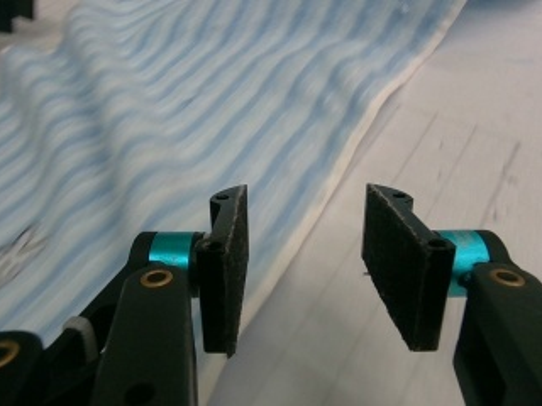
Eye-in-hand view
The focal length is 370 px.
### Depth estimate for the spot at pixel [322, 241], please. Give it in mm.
About 153 millimetres.

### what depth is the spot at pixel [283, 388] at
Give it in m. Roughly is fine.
About 0.12 metres.

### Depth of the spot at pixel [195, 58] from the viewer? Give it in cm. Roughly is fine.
About 25 centimetres.

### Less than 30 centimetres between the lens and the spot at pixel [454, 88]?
Yes.

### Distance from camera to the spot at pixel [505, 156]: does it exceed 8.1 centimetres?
Yes.

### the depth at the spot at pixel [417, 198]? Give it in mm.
About 159 millimetres.

